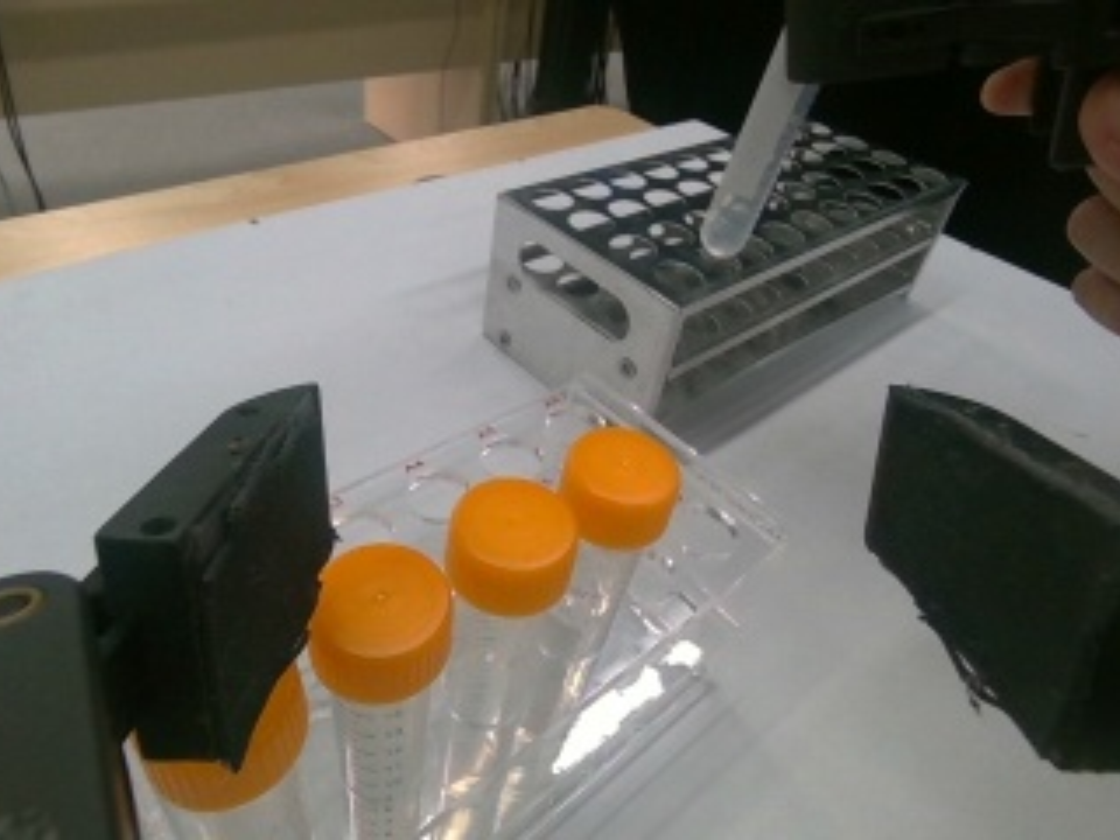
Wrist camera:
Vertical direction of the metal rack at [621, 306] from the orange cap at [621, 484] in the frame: up
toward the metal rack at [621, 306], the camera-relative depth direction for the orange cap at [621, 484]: farther
